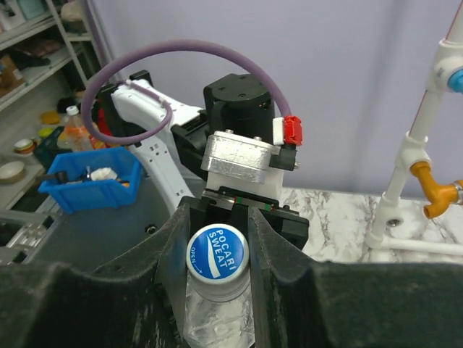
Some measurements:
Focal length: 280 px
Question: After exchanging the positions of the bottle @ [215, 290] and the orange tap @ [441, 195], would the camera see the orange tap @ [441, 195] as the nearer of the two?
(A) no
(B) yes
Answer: B

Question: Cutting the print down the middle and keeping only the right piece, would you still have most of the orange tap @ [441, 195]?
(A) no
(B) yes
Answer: B

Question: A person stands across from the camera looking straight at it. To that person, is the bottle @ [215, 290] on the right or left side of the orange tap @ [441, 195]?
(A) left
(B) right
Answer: B

